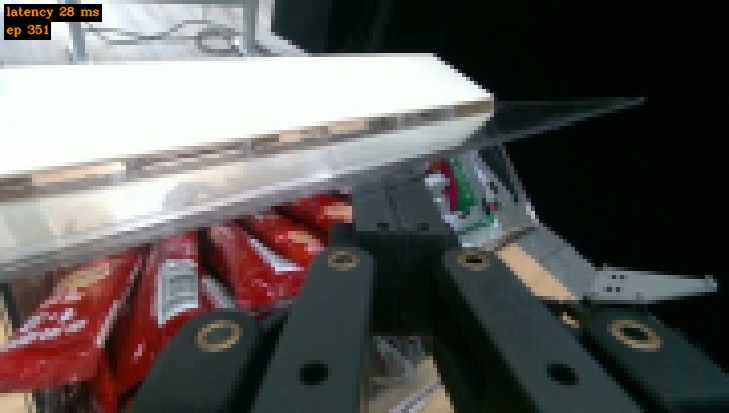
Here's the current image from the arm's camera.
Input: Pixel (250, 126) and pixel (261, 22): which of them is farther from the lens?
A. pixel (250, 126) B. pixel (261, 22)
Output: B
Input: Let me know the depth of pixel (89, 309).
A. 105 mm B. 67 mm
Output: A
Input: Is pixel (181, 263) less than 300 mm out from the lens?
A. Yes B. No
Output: A
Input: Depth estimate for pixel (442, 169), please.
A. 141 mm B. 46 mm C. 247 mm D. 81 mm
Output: C
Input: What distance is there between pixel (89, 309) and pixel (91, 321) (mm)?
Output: 7 mm
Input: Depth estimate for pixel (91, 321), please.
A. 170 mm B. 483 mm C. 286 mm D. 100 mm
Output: D
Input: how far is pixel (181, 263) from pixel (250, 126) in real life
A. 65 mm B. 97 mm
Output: A
